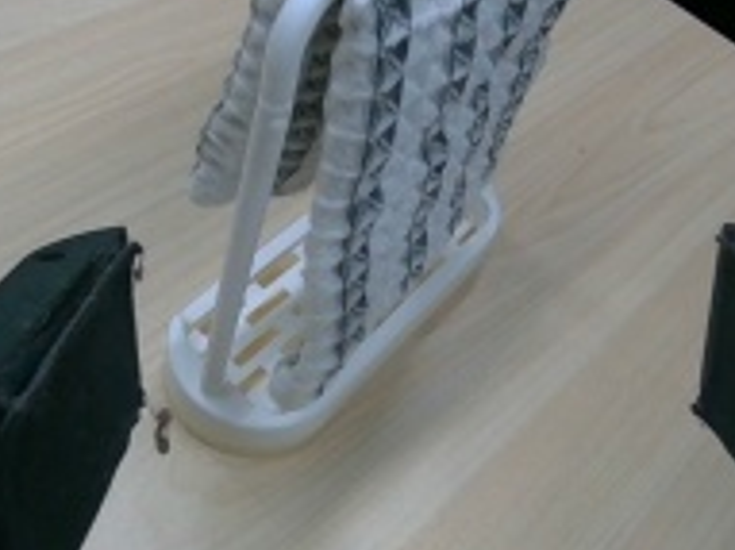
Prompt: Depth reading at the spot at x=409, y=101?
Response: In camera coordinates, the spot at x=409, y=101 has a depth of 0.187 meters.

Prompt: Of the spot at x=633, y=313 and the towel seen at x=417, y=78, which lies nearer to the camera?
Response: Between the spot at x=633, y=313 and the towel seen at x=417, y=78, the one that comes first in depth is the towel seen at x=417, y=78.

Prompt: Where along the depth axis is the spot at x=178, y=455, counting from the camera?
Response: The spot at x=178, y=455 sits 0.295 meters from the camera.

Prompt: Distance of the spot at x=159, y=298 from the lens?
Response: Relative to the camera, the spot at x=159, y=298 sits at a depth of 0.329 meters.

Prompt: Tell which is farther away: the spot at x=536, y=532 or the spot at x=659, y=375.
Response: Checking the spot at x=536, y=532 against the spot at x=659, y=375, the farther from the camera turns out to be the spot at x=659, y=375.

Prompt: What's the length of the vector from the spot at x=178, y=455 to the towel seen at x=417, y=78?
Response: The Euclidean distance from the spot at x=178, y=455 to the towel seen at x=417, y=78 measures 0.171 meters.

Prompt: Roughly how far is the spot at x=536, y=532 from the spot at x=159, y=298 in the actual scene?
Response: The straight-line distance between the spot at x=536, y=532 and the spot at x=159, y=298 is 0.167 meters.

